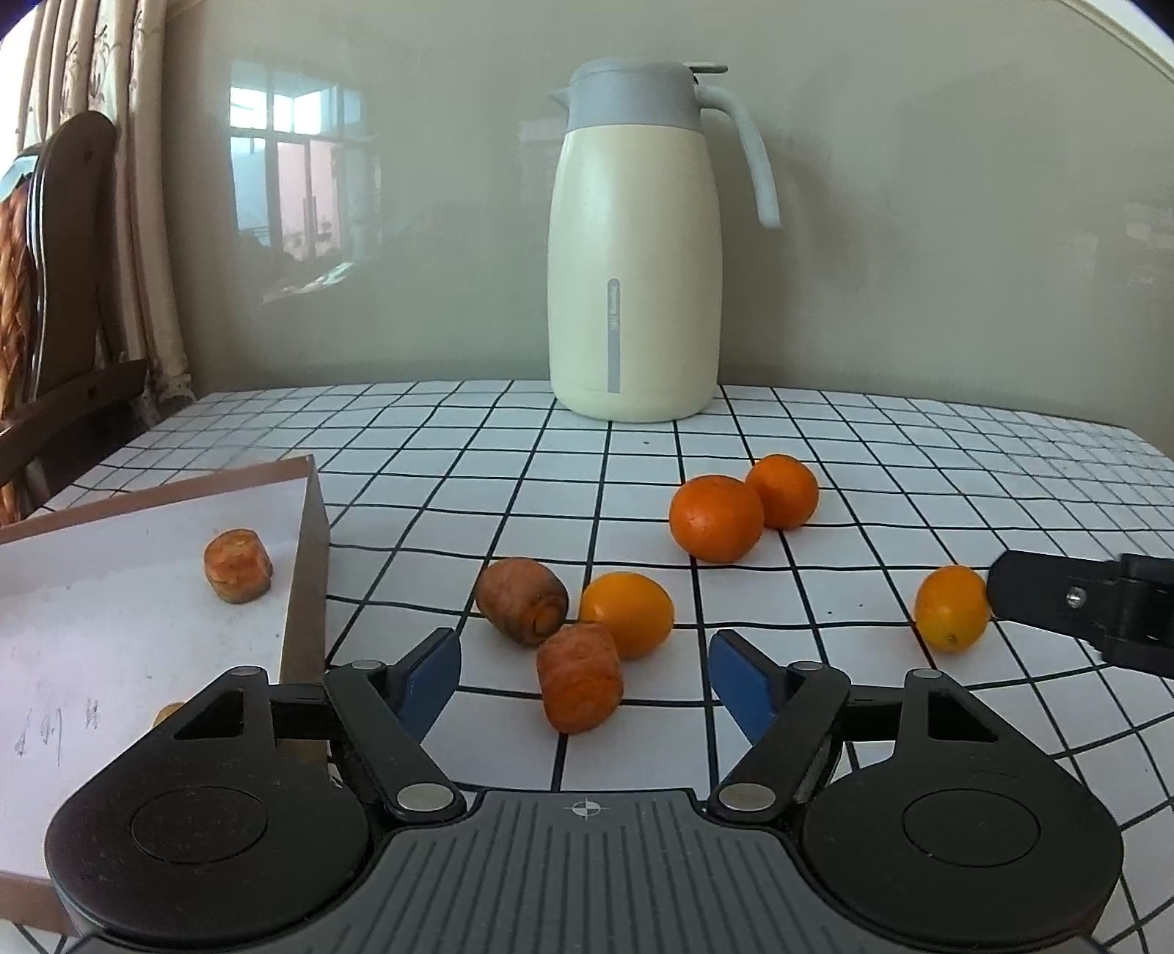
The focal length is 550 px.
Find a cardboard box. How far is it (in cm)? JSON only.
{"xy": [152, 617], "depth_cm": 19.5}
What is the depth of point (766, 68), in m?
0.358
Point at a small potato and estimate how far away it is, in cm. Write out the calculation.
Location: (519, 594)
Edge pixels: (496, 627), (549, 570)
Span in pixels = √((549 - 496)² + (627 - 570)²) = 78 px
Real span ≈ 2.8 cm
Depth = focal length × real span / span in pixels = 550 × 2.8 / 78 = 19.7 cm
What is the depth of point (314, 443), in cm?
37.4
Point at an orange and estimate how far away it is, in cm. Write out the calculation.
Location: (629, 604)
Edge pixels: (594, 580), (662, 642)
Span in pixels = √((662 - 594)² + (642 - 580)²) = 92 px
Real span ≈ 3.2 cm
Depth = focal length × real span / span in pixels = 550 × 3.2 / 92 = 19.1 cm
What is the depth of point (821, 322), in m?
0.467
